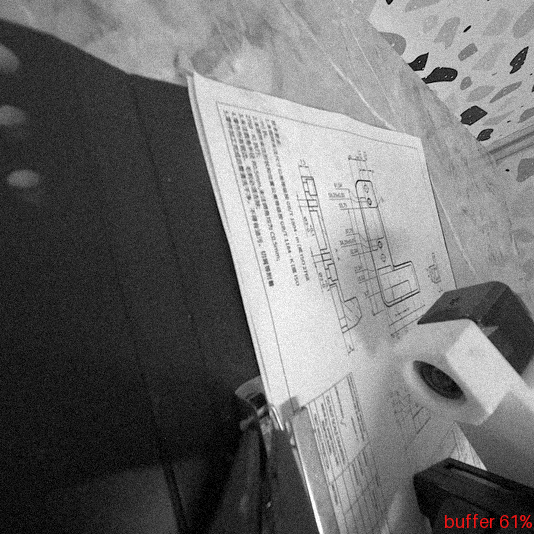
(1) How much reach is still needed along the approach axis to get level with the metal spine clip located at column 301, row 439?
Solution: 0.5 inches
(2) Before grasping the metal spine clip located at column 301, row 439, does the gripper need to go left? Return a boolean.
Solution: false
